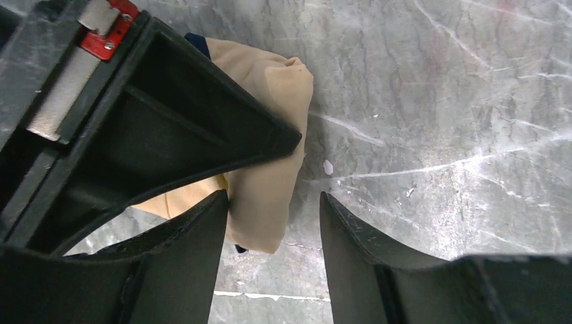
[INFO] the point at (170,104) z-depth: 10.8 centimetres
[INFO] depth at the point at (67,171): 9.1 centimetres
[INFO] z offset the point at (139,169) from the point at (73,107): 2.0 centimetres
